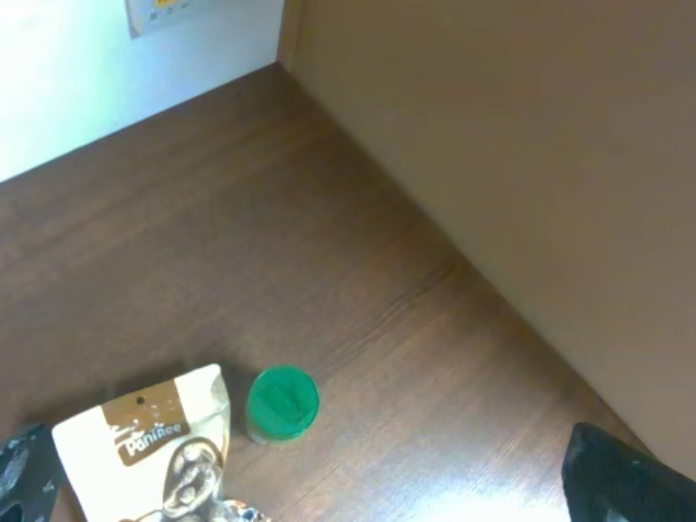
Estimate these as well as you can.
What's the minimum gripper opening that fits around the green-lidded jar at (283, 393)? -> 0.065 m.
